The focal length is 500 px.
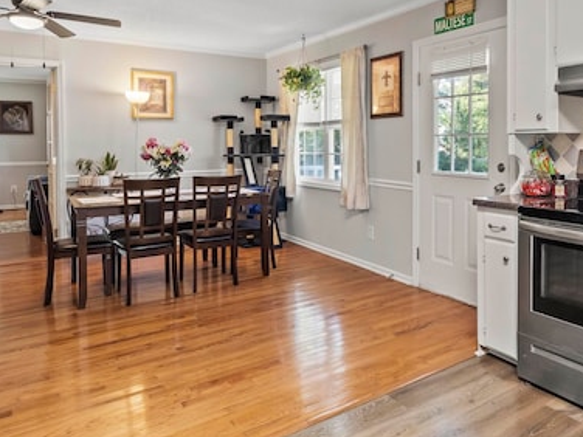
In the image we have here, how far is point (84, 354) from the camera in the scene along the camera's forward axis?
3.14 m

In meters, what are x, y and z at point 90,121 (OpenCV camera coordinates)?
(-2.16, -1.08, 5.78)

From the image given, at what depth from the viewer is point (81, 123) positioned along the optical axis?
5.75 meters

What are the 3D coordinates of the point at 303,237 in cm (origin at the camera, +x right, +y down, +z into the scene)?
(16, 22, 589)

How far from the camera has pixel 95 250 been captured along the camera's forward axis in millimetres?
4117

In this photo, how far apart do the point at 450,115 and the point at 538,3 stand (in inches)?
49.0

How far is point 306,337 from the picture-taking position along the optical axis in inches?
125

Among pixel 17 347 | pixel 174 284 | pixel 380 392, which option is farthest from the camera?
pixel 174 284

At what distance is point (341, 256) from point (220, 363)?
97.5 inches

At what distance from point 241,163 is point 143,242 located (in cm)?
261

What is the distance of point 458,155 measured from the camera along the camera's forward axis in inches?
143

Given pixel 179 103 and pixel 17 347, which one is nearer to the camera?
pixel 17 347

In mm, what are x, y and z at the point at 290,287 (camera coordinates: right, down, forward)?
(14, 569, 4267)

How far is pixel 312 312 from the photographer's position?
11.9 feet

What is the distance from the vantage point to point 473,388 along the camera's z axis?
2.40 m

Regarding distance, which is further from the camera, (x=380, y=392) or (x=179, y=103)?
(x=179, y=103)

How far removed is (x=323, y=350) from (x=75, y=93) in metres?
4.25

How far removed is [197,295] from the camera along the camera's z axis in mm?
4153

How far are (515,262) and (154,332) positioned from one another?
2280 millimetres

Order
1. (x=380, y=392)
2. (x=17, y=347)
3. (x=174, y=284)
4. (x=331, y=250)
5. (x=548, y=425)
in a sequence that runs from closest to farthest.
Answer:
1. (x=548, y=425)
2. (x=380, y=392)
3. (x=17, y=347)
4. (x=174, y=284)
5. (x=331, y=250)

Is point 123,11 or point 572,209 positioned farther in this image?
point 123,11

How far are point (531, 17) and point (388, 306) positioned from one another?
2202mm

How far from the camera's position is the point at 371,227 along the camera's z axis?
4693mm
